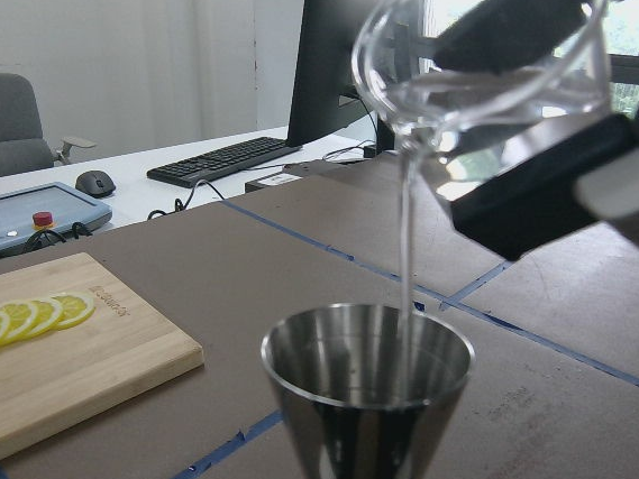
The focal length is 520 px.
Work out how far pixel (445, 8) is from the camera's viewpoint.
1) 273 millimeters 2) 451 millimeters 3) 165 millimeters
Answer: 3) 165 millimeters
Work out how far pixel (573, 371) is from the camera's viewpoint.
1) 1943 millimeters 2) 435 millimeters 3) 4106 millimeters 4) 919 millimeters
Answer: 2) 435 millimeters
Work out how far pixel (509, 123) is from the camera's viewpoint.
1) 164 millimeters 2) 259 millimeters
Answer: 1) 164 millimeters
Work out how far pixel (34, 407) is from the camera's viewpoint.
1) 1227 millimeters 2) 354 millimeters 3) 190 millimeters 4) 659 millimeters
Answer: 2) 354 millimeters
